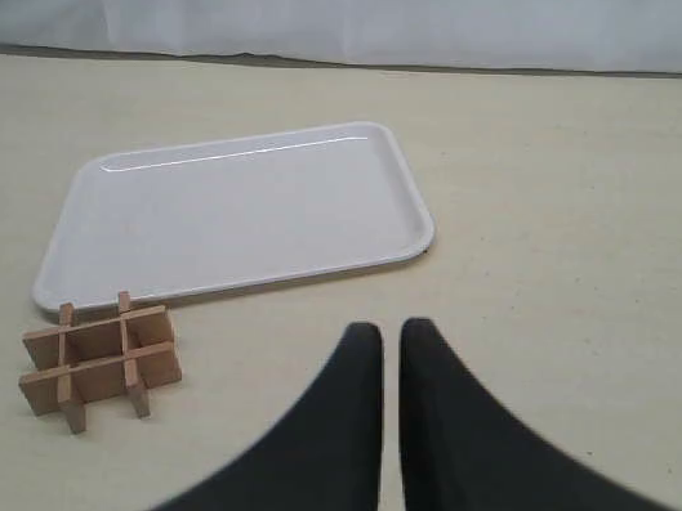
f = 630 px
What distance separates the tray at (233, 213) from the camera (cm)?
47.4 centimeters
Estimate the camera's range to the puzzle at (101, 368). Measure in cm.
34.0 centimeters
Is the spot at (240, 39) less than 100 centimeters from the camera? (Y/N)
Y
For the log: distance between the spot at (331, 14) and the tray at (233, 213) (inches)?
11.3 inches
